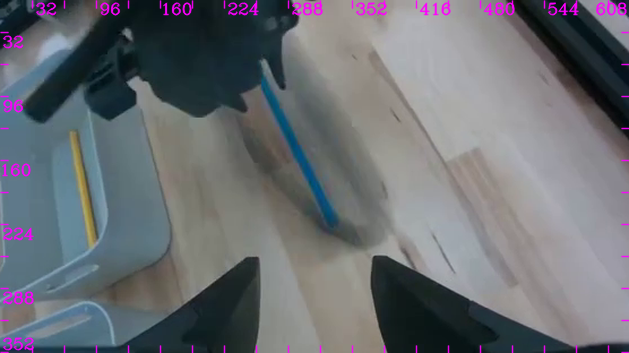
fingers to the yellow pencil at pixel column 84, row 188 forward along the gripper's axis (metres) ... 0.25
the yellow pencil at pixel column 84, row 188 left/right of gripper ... left
